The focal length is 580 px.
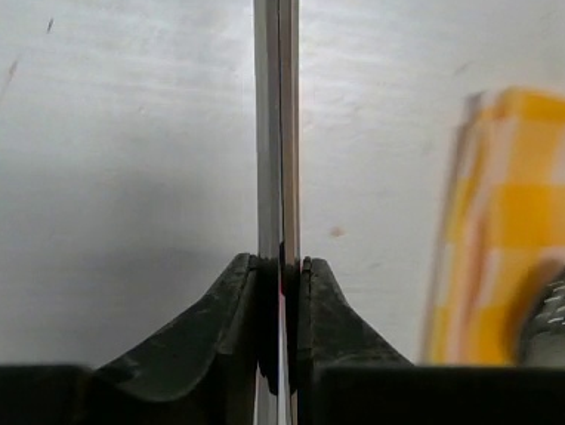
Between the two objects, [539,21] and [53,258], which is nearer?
[53,258]

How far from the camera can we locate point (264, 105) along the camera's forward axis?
8.68 inches

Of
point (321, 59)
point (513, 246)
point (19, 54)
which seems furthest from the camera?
point (513, 246)

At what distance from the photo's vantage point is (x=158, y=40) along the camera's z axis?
0.686 ft

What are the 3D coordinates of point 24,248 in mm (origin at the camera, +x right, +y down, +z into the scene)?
(-91, 12, 208)

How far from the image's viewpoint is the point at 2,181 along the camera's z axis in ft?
0.667

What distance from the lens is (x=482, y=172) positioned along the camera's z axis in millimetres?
235

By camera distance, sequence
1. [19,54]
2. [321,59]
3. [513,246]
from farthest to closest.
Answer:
1. [513,246]
2. [321,59]
3. [19,54]

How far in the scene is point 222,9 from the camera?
0.698ft

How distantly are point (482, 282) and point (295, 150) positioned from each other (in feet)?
0.320

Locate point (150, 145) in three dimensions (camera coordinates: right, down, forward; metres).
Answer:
(-0.048, -0.024, 0.213)

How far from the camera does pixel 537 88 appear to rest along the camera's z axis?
0.808 feet

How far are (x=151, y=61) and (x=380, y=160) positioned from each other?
3.78 inches

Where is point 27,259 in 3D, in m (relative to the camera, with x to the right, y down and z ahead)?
(-0.090, 0.017, 0.209)

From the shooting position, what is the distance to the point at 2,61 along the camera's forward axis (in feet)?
0.652

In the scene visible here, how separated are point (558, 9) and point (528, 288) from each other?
0.121m

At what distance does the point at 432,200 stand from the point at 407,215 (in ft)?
0.040

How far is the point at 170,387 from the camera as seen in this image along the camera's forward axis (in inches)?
2.74

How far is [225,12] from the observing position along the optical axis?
213 mm

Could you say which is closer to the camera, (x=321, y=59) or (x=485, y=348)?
(x=321, y=59)

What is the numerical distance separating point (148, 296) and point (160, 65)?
0.085m

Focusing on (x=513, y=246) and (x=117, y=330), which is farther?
(x=513, y=246)

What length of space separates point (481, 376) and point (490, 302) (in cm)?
22.6
